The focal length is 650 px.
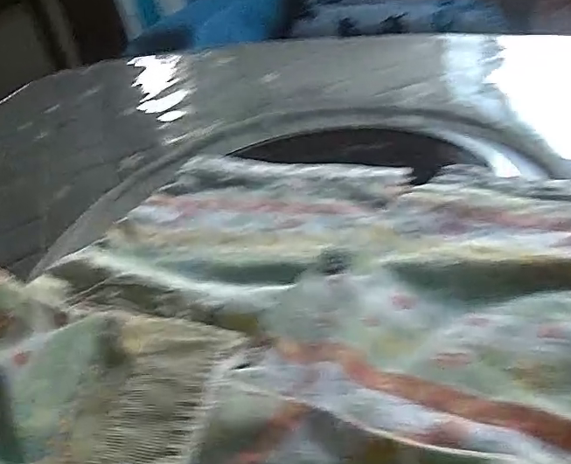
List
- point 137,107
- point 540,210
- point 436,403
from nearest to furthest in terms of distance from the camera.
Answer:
point 436,403
point 540,210
point 137,107

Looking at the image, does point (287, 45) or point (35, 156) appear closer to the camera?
point (35, 156)

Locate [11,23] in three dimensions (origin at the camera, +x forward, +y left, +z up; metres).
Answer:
(2.787, 1.265, 1.029)

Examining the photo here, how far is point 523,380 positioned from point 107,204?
317 mm

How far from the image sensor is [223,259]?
34.5cm

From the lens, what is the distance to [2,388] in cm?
24.1

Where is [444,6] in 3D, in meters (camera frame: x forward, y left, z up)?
(1.686, -0.439, 0.629)

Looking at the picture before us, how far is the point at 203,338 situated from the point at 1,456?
0.10 meters

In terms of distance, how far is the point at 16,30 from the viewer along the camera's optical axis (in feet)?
9.21

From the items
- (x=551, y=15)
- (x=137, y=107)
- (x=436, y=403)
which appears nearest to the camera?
(x=436, y=403)

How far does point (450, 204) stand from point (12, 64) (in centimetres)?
307.2

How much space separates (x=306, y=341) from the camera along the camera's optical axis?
10.54 inches

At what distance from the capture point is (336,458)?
0.20 meters

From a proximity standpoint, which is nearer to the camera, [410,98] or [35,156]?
[410,98]

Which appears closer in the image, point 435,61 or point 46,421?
point 46,421

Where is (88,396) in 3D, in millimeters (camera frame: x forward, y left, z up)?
(242, 78, -64)

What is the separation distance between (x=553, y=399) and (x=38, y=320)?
0.731 ft

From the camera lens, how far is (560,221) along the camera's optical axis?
0.30m

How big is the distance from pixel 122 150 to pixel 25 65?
273.7 cm

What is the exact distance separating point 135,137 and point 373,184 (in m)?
0.26

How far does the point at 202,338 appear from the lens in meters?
0.26

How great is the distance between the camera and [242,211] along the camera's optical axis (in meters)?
0.39

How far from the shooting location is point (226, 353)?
0.26 m
